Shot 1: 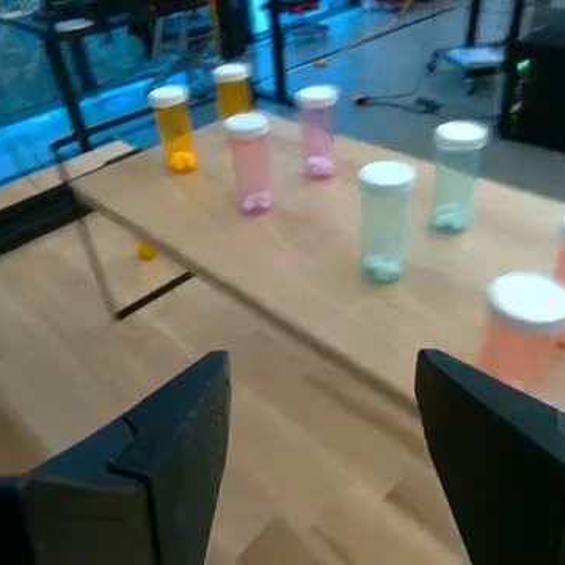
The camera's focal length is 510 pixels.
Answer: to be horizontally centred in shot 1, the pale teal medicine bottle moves left.
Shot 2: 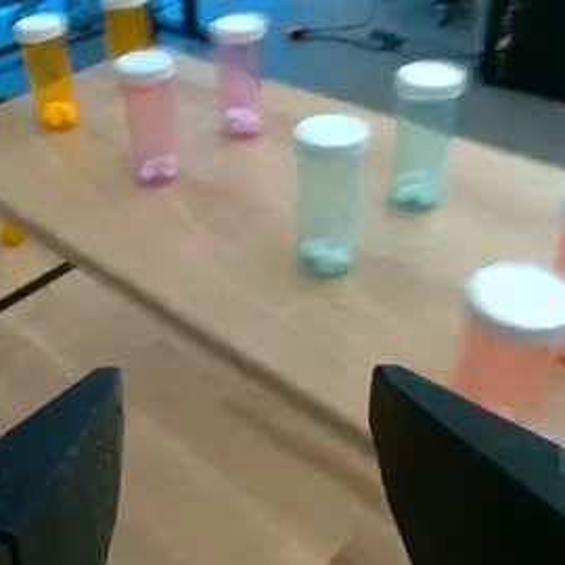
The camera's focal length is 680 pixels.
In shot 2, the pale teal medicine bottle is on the right.
